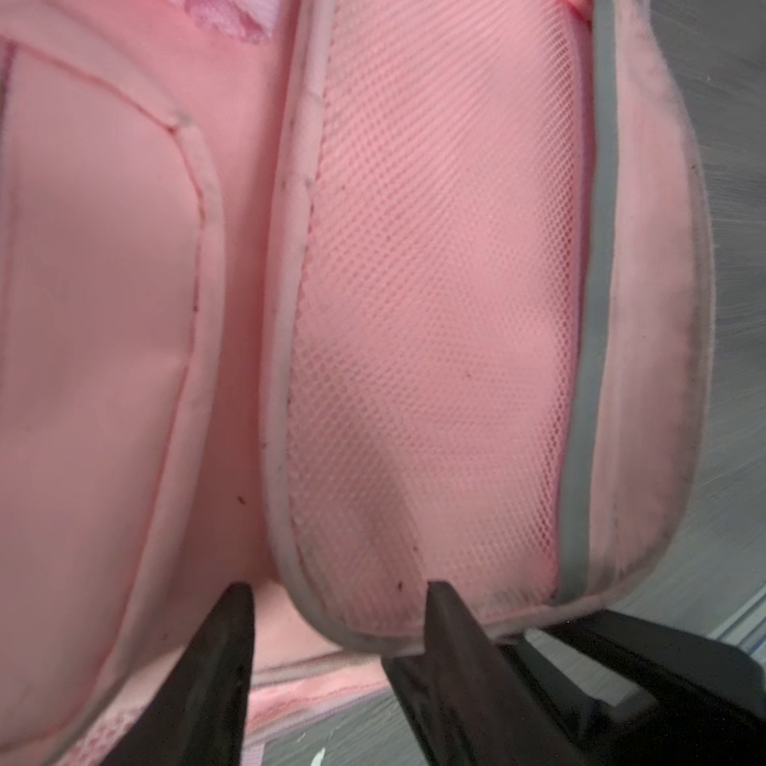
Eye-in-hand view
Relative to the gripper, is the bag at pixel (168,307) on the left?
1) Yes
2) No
1
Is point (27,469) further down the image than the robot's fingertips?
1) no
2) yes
1
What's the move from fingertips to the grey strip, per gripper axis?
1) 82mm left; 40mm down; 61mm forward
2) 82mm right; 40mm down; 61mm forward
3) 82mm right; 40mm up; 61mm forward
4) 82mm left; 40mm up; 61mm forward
3
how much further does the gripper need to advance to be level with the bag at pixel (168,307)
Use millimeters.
19mm
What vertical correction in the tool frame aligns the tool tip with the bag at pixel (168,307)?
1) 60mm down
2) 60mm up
2
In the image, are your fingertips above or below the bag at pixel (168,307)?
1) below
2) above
1
